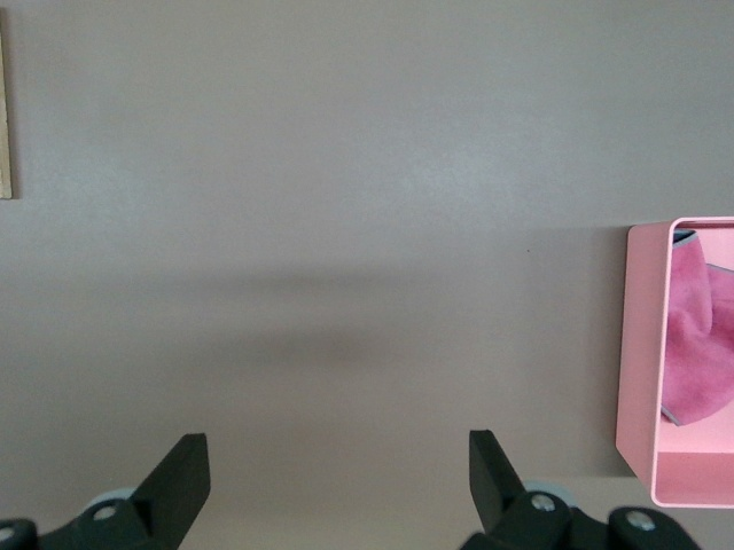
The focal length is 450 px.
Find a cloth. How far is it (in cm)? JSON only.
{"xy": [700, 340], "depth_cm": 53.9}
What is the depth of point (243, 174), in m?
0.570
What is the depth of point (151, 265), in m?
0.592
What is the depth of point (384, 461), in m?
0.606
